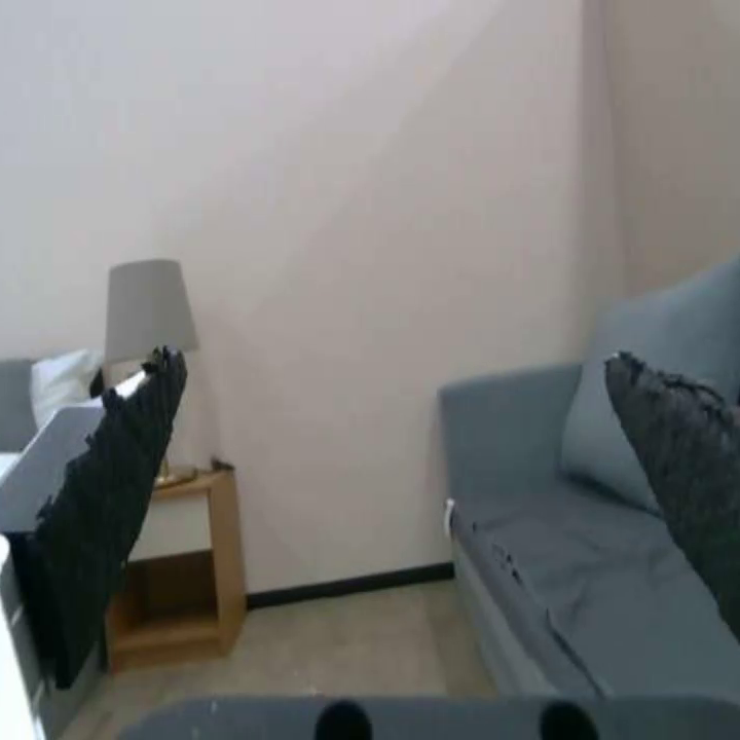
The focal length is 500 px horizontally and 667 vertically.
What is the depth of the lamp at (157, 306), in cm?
161.6
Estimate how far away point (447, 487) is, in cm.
183.0
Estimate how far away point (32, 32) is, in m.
1.945
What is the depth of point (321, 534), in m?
1.965
